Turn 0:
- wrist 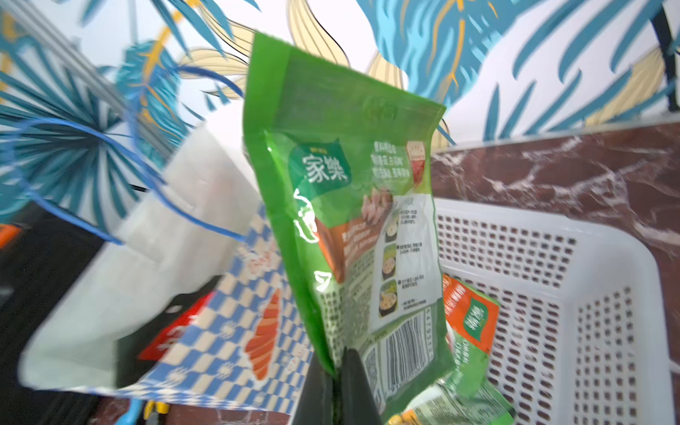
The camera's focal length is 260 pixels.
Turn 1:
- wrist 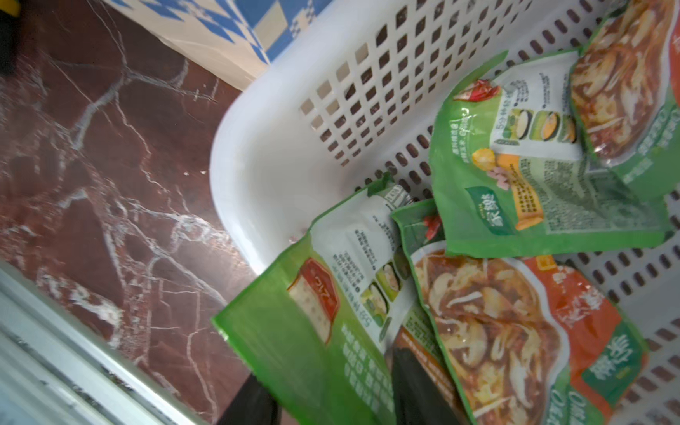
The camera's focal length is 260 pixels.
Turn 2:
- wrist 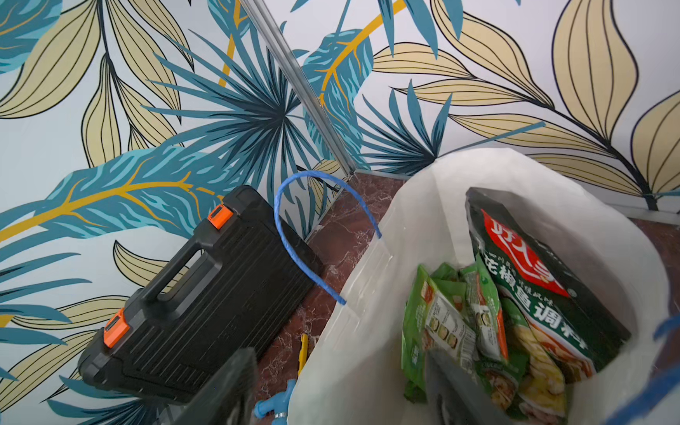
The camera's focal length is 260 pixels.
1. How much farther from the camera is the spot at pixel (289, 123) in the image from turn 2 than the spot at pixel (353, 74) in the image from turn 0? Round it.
61 cm
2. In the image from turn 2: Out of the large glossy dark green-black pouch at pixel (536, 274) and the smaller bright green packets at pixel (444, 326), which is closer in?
the large glossy dark green-black pouch
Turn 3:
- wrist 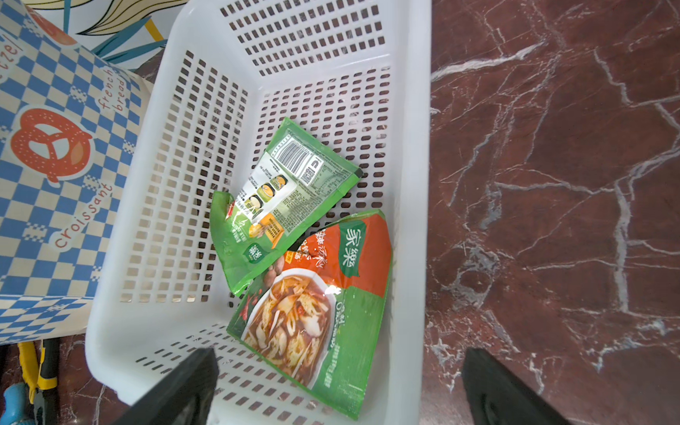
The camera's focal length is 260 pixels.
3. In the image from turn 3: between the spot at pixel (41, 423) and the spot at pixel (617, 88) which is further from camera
the spot at pixel (41, 423)
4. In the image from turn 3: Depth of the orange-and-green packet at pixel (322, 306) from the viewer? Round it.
20 cm
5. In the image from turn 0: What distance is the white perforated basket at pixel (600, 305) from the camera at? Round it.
26 cm
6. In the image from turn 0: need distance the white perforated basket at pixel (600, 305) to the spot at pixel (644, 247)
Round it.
6 cm
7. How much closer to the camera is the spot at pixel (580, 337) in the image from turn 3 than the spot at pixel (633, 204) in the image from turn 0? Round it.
18 cm
